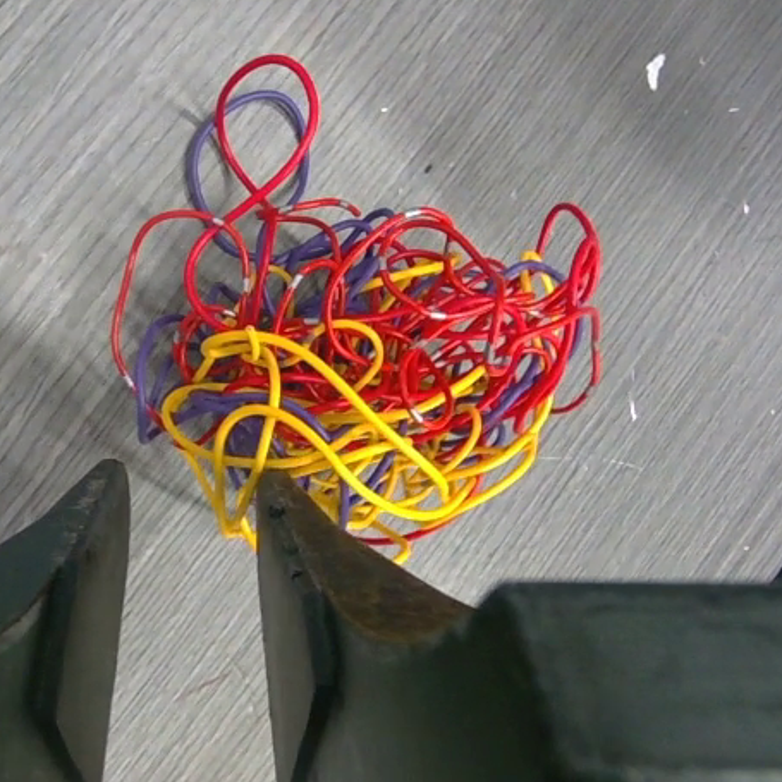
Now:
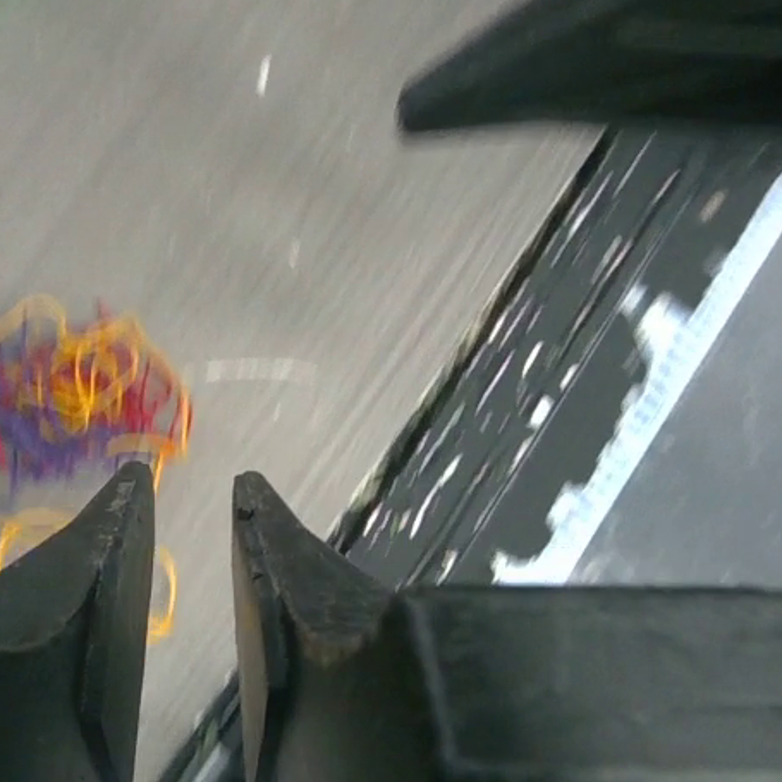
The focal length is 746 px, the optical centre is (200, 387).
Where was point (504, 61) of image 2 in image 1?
moved
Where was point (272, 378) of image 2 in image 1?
hidden
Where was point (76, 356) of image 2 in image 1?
hidden
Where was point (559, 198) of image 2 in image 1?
out of view
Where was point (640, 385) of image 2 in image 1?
out of view
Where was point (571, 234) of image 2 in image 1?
out of view
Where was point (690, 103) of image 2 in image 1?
moved
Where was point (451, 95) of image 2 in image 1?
moved
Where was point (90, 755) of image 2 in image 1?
on the gripper
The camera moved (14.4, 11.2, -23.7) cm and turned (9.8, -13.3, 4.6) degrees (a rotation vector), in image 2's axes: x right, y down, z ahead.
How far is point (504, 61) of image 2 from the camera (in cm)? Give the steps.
Match in image 1: it moved, so can't triangulate
Depth by eye ≈ 12.4 cm
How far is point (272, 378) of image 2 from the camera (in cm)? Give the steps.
Match in image 1: hidden, so can't triangulate
Depth by eye ≈ 43.8 cm
